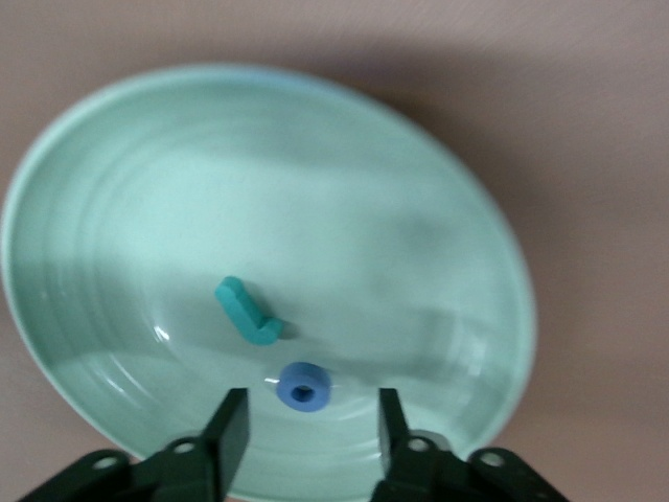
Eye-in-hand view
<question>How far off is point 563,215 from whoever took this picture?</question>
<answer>0.143 metres.</answer>
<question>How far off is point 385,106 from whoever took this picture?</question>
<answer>0.133 metres.</answer>
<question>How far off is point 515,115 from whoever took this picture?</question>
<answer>0.130 metres.</answer>
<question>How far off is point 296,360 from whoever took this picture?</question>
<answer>0.183 metres.</answer>
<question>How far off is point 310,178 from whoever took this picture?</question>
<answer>0.141 metres.</answer>
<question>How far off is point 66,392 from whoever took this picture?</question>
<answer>0.177 metres.</answer>
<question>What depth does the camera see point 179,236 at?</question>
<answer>0.159 metres, roughly.</answer>
